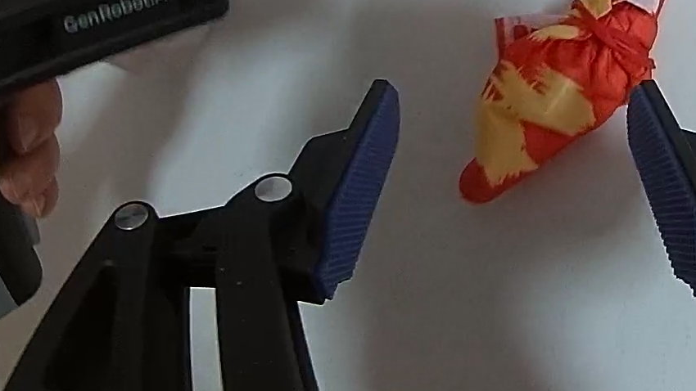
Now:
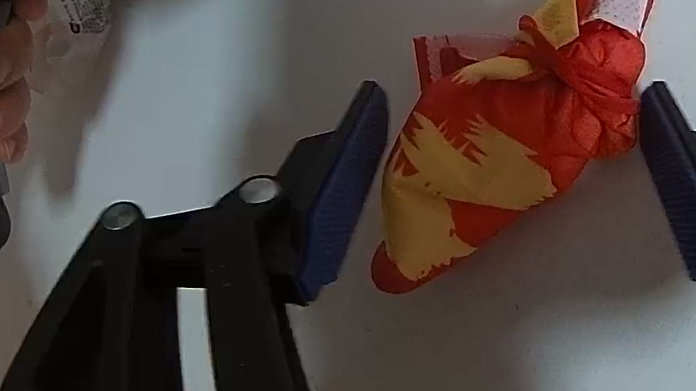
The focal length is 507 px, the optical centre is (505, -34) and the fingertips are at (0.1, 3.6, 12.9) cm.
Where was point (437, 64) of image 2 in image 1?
[511, 35]
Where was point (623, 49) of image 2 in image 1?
[642, 22]
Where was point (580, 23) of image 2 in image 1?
[613, 3]
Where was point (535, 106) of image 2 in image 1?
[583, 58]
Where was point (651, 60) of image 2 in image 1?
[660, 33]
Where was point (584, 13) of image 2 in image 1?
out of view
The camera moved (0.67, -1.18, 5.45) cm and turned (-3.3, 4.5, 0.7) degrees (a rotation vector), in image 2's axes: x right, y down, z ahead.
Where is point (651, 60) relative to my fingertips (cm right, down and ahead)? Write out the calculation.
In image 1: (660, 33)
Lens distortion: small
With the camera's turn undone = (660, 33) rotated by (3.3, -4.5, -0.7) degrees = (617, 1)
Shift in y = 1 − 60 = -59 px
Pixels from centre = 1 − (-34) = 35 px
Depth = (focal length × move down − pixels from centre × move ahead) ÷ shift = (507 × (-1.18) − 35 × 5.45) ÷ (-59) = (-598.26 − 190.75) ÷ (-59) = -789.01 ÷ (-59) = 13.4 cm
Right of the camera ≈ 4.0 cm
Down from the camera ≈ 2.6 cm
Offset = (right, down, depth) − fingertips = (4.0, 2.6, 13.4) − (0.1, 3.6, 12.9) = (3.9, -1.0, 0.5) cm
If I closed now, would that point be between the fingertips? maybe
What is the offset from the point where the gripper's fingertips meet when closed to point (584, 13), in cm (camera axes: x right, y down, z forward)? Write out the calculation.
In image 1: out of view, so can't triangulate
Depth by eye ≈ 11.2 cm
Right of the camera = (x − centre x) × depth ÷ focal length = (584 − 505) × 11.2 ÷ 507 = 1.7 cm
Down from the camera = (y − centre y) × depth ÷ focal length = (13 − (-34)) × 11.2 ÷ 507 = 1.0 cm
Offset = (right, down, depth) − fingertips = (1.7, 1.0, 11.2) − (0.1, 3.6, 12.9) = (1.6, -2.6, -1.7) cm
If I closed now, would that point be between the fingertips? no
